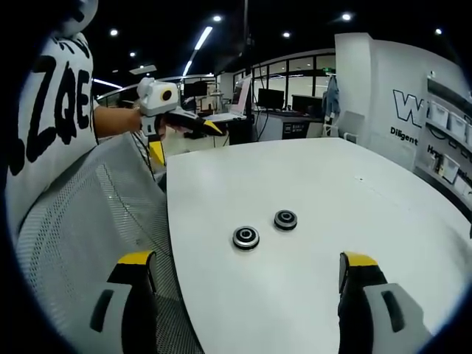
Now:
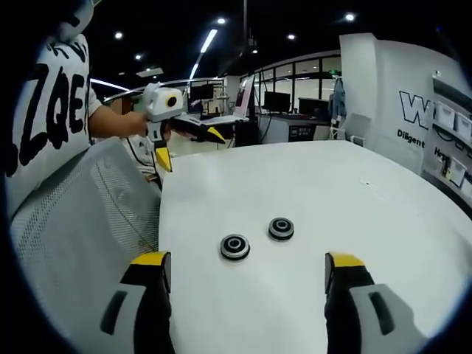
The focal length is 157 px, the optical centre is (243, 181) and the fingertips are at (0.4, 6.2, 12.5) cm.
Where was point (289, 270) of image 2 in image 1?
[295, 257]
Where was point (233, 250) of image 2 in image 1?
[245, 240]
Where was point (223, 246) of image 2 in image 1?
[235, 237]
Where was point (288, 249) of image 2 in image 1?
[293, 239]
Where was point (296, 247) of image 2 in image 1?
[300, 237]
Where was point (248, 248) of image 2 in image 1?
[258, 238]
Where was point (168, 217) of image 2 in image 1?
[174, 213]
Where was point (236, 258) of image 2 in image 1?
[248, 247]
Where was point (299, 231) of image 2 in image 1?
[301, 223]
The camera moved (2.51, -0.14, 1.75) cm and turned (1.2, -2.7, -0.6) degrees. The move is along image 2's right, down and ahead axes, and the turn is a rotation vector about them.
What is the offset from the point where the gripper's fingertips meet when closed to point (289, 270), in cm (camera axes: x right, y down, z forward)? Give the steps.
In image 1: (295, 257)
Lens distortion: too large to triangulate
Estimated depth ≈ 18.8 cm
Right of the camera ≈ 6.5 cm
Down from the camera ≈ 12.4 cm
From the fingertips = (right, down, depth) − fingertips = (6.5, 12.4, 18.8) − (0.4, 6.2, 12.5) = (6.1, 6.2, 6.3) cm
Would the fingertips close on that exact spot? no
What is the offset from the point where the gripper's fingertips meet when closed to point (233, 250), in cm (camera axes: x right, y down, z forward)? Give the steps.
In image 1: (245, 240)
Lens distortion: small
Without the rotation = (245, 240) rotated by (-1.2, 2.7, 0.6) degrees = (252, 244)
Parallax in x = 252 − 233 = 19 px
Pixels from centre = 252 − 243 = 9 px
Depth = (focal length × move right − pixels from centre × move ahead) / parallax = (157 × 2.51 − 9 × 1.75) / 19 = (394.07 − 15.75) / 19 = 378.32 / 19 = 19.9 cm
Right of the camera ≈ -1.3 cm
Down from the camera ≈ 9.3 cm
From the fingertips = (right, down, depth) − fingertips = (-1.3, 9.3, 19.9) − (0.4, 6.2, 12.5) = (-1.7, 3.1, 7.4) cm
Would the fingertips close on that exact spot? no
